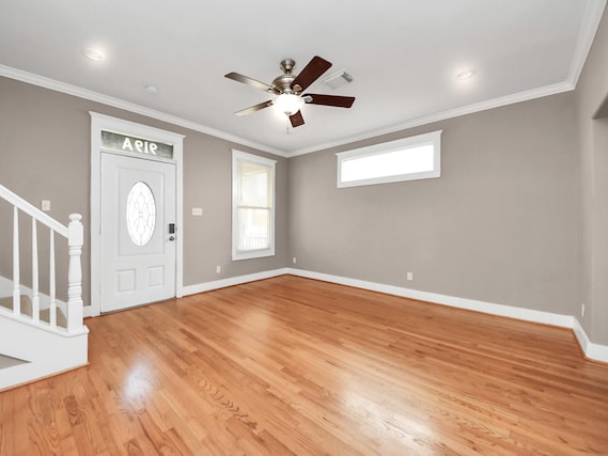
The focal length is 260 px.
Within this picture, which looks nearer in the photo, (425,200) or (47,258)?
(47,258)

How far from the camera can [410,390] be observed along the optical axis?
191 cm

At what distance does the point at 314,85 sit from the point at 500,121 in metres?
2.47

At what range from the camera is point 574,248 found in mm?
3088

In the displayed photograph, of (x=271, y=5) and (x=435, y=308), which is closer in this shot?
(x=271, y=5)

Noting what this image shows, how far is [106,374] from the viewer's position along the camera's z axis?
6.49 ft

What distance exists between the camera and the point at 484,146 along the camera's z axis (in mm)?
3615

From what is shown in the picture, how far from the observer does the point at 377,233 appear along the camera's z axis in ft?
15.1

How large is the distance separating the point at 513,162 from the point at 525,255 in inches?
45.9

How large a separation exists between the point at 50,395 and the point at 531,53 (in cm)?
486

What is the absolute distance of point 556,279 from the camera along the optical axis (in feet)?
10.4

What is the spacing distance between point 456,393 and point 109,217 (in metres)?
4.09

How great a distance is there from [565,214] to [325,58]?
3.20 metres

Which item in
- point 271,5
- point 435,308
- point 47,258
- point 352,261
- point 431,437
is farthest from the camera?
point 352,261

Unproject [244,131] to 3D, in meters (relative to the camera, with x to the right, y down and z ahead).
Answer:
(-1.06, -1.68, 4.54)

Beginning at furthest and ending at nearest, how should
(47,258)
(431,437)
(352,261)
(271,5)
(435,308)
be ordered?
(352,261)
(435,308)
(47,258)
(271,5)
(431,437)

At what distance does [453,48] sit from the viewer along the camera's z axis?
2456mm

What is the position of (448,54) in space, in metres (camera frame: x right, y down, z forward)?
(1.36, -1.64, 2.55)

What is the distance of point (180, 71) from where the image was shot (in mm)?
2728

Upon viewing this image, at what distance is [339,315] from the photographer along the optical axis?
343 centimetres

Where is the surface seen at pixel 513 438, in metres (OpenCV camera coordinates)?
(1.16, 1.17, 1.51)

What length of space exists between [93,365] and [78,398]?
1.49 ft

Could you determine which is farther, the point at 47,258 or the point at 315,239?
the point at 315,239
